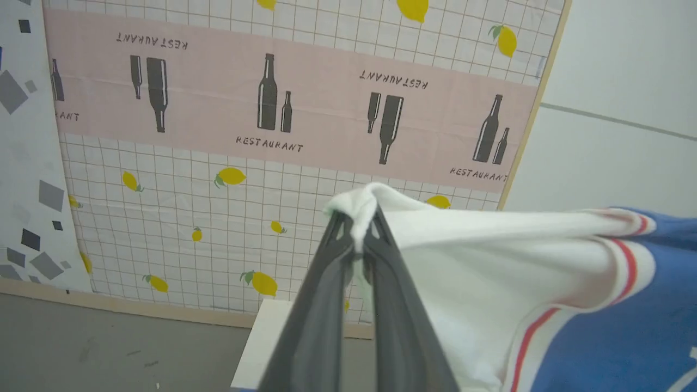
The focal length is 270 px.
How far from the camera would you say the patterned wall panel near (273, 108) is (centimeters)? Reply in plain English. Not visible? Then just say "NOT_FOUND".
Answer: The distance from the camera to the patterned wall panel near (273, 108) comes out to 67.0 centimeters.
